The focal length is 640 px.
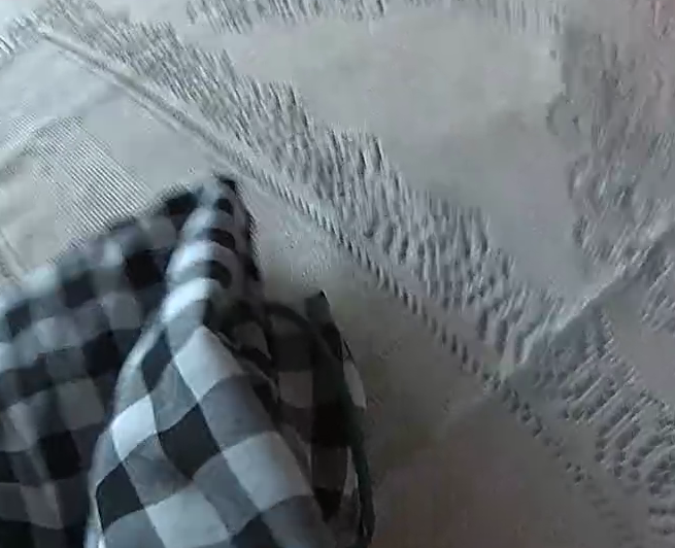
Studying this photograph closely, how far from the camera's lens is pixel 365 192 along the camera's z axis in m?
0.221

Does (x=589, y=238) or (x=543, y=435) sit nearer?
(x=543, y=435)

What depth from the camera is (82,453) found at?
12.7 cm

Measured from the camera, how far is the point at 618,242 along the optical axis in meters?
0.200

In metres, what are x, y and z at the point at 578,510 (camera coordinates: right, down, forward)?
(0.066, 0.056, 0.150)

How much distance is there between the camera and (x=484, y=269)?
0.197 metres

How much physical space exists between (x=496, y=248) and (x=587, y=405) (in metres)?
0.058

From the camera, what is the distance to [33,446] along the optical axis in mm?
127

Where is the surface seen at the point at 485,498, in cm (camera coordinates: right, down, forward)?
(4.0, 5.5, 15.4)

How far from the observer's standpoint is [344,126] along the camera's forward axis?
0.798ft

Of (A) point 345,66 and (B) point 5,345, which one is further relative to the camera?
(A) point 345,66

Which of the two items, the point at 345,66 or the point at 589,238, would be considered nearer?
the point at 589,238

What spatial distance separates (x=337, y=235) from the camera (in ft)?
0.690

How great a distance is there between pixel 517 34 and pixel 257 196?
15.2 cm

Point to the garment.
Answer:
[167, 497]

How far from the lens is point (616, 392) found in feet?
0.554

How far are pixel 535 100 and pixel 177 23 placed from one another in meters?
0.183

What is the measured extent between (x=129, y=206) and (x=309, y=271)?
3.10 inches
